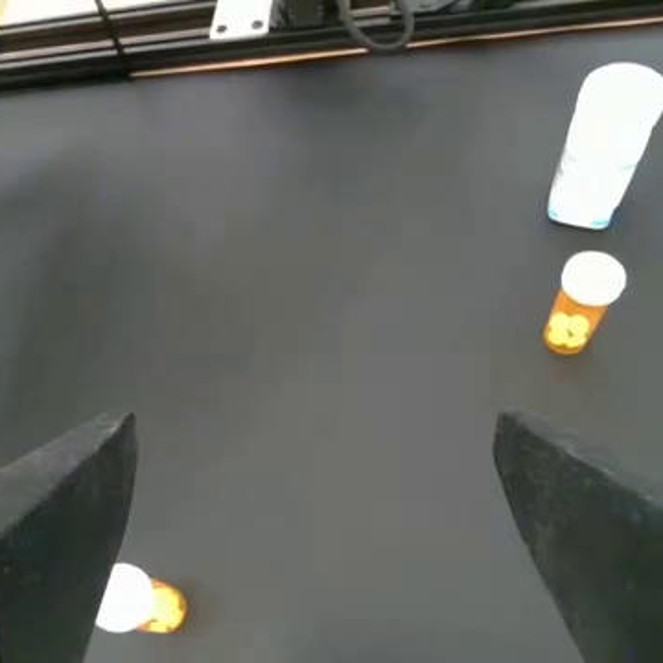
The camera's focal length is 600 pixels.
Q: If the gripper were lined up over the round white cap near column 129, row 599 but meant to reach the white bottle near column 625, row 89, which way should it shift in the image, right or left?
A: right
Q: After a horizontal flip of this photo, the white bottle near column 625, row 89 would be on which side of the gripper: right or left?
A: left
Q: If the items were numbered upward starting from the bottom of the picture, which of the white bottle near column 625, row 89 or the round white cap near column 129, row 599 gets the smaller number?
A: the round white cap
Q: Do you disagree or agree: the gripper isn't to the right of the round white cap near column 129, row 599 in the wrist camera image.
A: disagree
